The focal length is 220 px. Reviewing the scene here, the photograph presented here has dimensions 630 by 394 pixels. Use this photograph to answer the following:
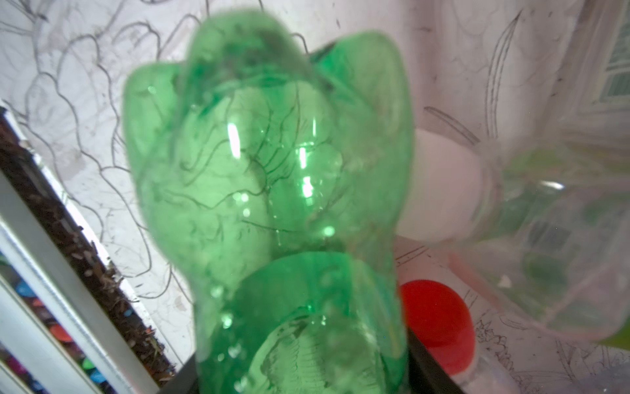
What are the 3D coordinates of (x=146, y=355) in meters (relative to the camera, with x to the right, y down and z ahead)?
(-0.101, 0.093, 0.136)

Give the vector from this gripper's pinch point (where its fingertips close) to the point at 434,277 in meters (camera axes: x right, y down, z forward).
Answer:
(0.070, -0.006, 0.029)

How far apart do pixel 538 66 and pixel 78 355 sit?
0.858ft

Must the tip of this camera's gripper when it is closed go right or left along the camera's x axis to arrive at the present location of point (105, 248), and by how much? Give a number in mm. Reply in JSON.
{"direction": "left", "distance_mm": 93}

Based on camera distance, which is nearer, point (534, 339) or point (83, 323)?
point (83, 323)

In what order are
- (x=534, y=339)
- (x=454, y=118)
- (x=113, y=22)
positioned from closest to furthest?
1. (x=113, y=22)
2. (x=454, y=118)
3. (x=534, y=339)

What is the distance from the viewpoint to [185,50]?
0.270 feet

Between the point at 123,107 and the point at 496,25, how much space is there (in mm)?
153

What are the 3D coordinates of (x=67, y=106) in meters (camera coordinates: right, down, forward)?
(-0.092, -0.031, 0.084)

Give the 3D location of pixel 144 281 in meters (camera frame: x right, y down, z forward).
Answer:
(-0.080, 0.040, 0.107)

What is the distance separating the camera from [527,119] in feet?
0.340

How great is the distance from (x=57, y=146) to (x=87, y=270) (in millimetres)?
67

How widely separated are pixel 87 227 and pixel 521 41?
21.9 centimetres

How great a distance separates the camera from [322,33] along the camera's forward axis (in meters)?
0.085

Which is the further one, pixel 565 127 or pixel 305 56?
pixel 565 127

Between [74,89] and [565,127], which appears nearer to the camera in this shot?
[74,89]

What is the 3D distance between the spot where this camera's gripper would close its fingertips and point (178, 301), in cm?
6.9

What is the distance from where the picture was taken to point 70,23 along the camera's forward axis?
0.077 m

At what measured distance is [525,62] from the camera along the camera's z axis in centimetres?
9.6

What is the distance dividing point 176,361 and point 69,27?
0.170m

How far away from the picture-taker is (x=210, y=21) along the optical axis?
8.1 centimetres

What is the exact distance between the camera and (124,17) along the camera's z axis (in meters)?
0.078

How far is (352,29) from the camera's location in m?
0.086

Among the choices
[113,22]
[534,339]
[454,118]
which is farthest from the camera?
[534,339]

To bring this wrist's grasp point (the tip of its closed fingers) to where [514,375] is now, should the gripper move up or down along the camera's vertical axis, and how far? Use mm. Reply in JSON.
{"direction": "down", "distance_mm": 71}

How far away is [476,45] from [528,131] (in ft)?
0.156

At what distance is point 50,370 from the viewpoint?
0.115 m
